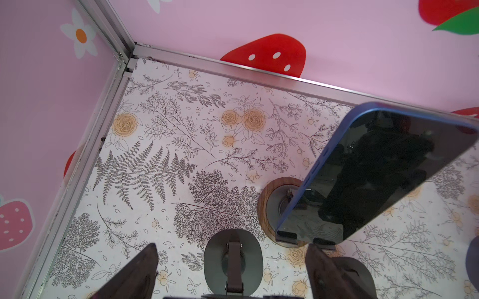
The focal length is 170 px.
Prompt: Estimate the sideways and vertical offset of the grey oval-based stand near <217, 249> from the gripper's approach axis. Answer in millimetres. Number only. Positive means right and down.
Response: [-20, 130]

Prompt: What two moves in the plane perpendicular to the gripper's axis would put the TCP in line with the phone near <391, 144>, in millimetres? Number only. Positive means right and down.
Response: [93, -50]

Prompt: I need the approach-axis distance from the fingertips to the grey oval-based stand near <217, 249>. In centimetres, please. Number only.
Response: 9.6

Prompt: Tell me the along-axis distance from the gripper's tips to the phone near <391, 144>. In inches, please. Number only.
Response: 1.1

